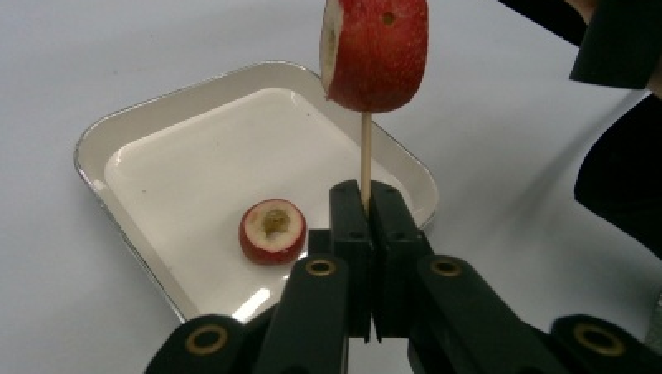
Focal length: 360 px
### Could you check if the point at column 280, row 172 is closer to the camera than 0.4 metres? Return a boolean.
true

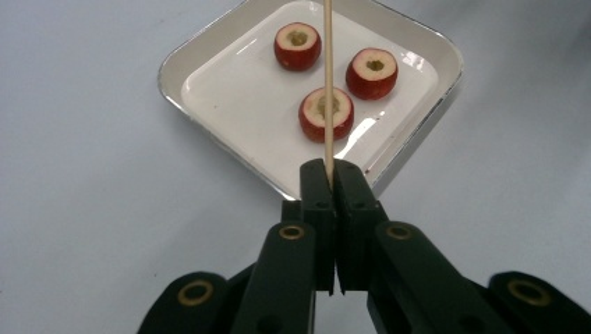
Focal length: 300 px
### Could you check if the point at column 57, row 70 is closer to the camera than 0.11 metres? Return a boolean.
false

